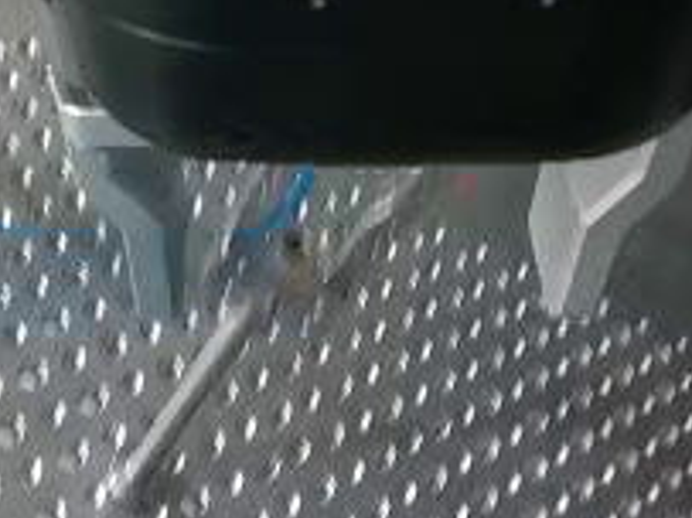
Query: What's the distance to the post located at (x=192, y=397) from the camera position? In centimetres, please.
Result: Looks like 27.1 centimeters.
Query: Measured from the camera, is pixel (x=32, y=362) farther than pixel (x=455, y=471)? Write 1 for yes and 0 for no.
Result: 0
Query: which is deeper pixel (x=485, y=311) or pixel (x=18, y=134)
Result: Pixel (x=485, y=311) is deeper.
